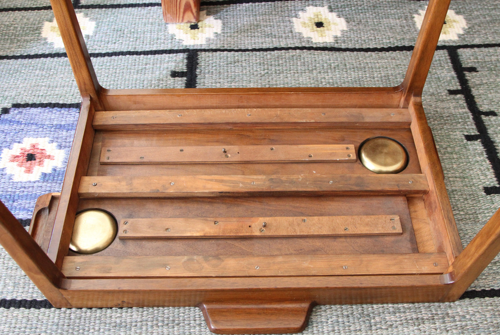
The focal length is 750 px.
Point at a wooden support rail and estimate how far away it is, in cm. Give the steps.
Pixel: (254, 264)
Edges: (62, 270), (446, 264)
Span in pixels = √((446 − 62)² + (270 − 264)²) = 384 px
Actual span ≈ 65.0 cm
Distance from the camera = focal length × actual span / span in pixels = 750 × 65.0 / 384 = 127.0 cm
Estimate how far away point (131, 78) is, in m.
1.719
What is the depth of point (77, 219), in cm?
133.9
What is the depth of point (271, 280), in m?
1.252
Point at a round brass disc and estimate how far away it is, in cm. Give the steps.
Pixel: (92, 231)
Edges: (71, 249), (111, 215)
Span in pixels = √((111 − 71)² + (249 − 215)²) = 52 px
Actual span ≈ 9.2 cm
Distance from the camera = focal length × actual span / span in pixels = 750 × 9.2 / 52 = 132.7 cm
